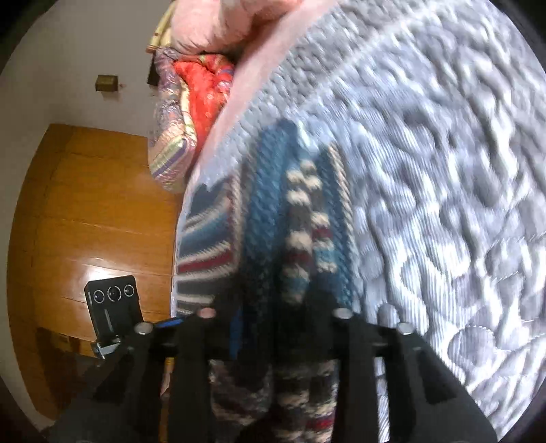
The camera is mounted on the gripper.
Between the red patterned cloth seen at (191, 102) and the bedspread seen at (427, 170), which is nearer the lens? bedspread
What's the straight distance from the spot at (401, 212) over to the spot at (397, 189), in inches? 0.5
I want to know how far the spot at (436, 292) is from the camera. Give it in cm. 6.7
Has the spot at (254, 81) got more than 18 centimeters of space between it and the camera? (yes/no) Yes
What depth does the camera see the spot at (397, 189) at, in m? 0.094
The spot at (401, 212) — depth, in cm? 9.1
